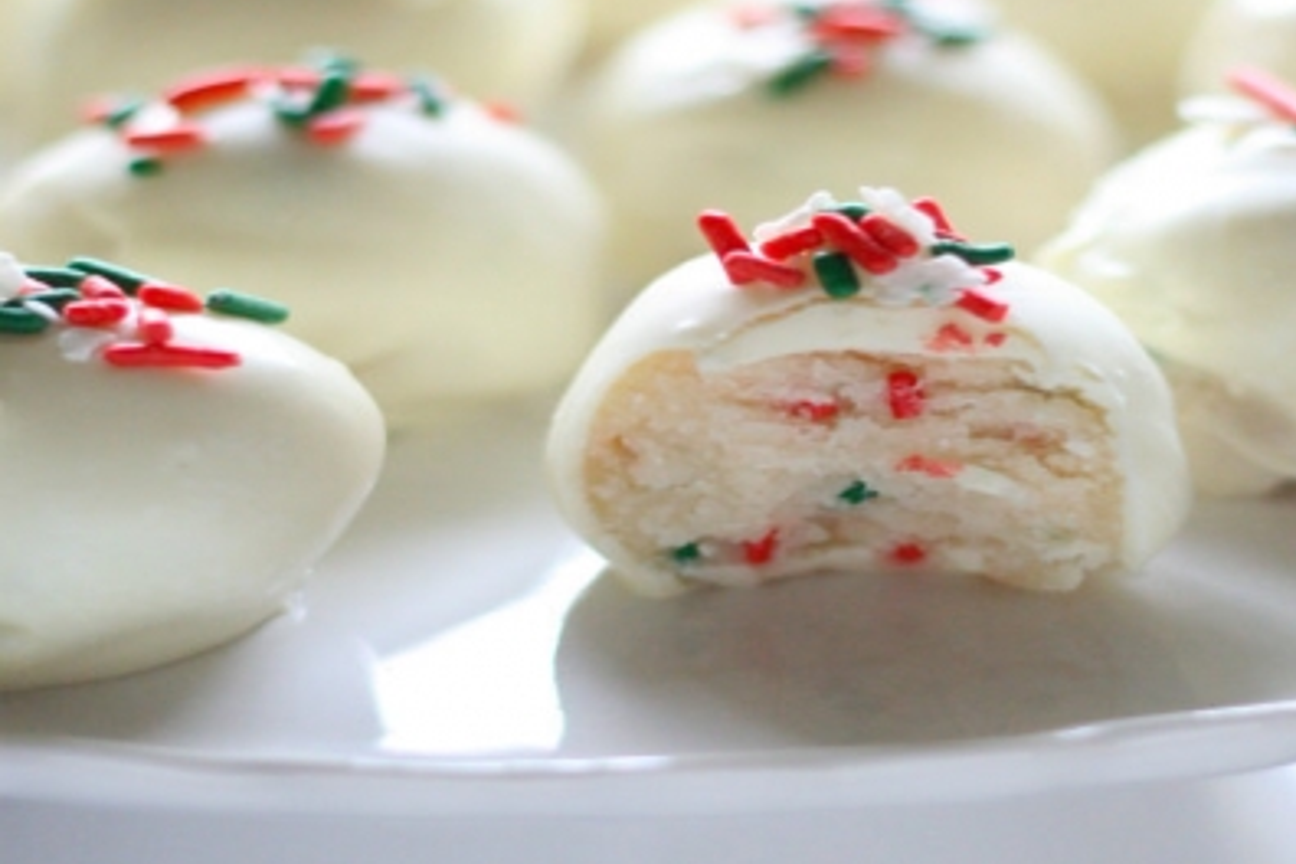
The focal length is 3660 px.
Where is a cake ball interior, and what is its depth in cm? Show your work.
Position in the image: (855, 469)
Opposite edges: (587, 456), (1117, 482)
Apparent size = √((1117 − 587)² + (482 − 456)²) = 531 px
True size ≈ 3.0 cm
Distance = focal length × true size ÷ apparent size = 3660 × 3.0 ÷ 531 = 20.7 cm
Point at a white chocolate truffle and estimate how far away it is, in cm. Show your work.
Position in the image: (868, 414)
Opposite edges: (561, 407), (1170, 420)
Apparent size = √((1170 − 561)² + (420 − 407)²) = 609 px
True size ≈ 3.4 cm
Distance = focal length × true size ÷ apparent size = 3660 × 3.4 ÷ 609 = 20.4 cm
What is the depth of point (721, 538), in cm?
20.8
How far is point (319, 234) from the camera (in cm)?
22.8
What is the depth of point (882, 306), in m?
0.200
